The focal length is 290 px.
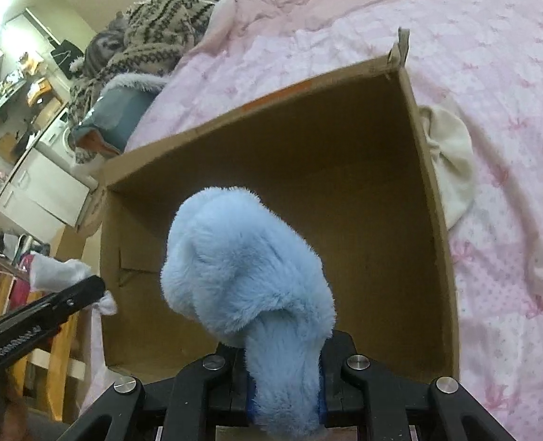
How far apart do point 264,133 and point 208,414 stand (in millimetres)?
172

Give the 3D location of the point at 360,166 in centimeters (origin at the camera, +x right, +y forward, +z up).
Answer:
(7.4, 23.4, 4.7)

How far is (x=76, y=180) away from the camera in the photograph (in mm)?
2365

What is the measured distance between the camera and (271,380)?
0.234ft

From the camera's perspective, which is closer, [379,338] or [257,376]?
[257,376]

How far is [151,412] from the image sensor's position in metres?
0.062

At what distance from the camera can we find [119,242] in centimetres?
26.5

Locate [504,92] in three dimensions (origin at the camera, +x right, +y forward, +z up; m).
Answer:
(0.280, 0.242, 0.163)

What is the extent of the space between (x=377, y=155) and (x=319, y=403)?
0.201 m

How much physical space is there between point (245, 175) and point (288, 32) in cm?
71.1

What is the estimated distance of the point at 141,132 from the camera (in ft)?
1.778

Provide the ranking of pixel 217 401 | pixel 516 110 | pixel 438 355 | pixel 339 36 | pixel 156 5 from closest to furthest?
pixel 217 401
pixel 438 355
pixel 516 110
pixel 339 36
pixel 156 5

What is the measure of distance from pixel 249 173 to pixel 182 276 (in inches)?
7.27

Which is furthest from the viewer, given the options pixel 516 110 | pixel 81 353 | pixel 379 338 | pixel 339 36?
pixel 81 353

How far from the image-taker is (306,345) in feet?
0.254

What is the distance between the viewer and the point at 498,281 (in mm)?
176

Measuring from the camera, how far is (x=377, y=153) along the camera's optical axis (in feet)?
0.728

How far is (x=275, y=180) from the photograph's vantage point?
0.273 meters

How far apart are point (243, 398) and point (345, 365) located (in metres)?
0.031

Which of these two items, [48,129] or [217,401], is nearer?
[217,401]

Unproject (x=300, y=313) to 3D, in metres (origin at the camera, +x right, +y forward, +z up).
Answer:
(0.008, 0.079, -0.026)

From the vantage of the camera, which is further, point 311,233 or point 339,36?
point 339,36

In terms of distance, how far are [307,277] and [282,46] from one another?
0.764 metres
